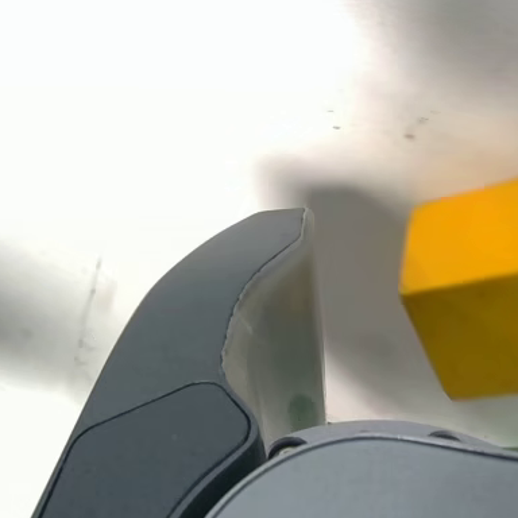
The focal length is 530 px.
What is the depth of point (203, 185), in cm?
16.8
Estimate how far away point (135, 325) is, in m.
0.087
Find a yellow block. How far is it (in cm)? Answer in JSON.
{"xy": [493, 288], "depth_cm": 11.8}
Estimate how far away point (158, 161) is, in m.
0.167
